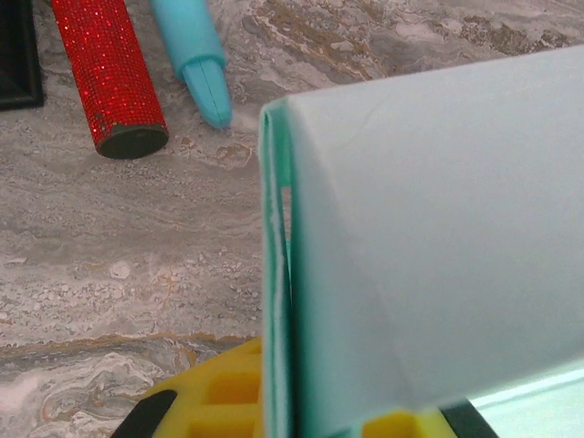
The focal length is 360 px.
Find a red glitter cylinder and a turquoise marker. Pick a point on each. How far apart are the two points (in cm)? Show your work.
Red glitter cylinder: pixel (126, 122), depth ≈ 18.1 cm
Turquoise marker: pixel (185, 22), depth ≈ 20.5 cm
Offset across the image ≈ 6.8 cm
Depth offset = 20.5 − 18.1 = 2.4 cm
Total distance = √(offset across the image² + depth offset²) = √(6.8² + 2.4²) = 7.2 cm
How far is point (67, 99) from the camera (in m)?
0.215
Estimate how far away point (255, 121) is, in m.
0.233
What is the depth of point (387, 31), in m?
0.264
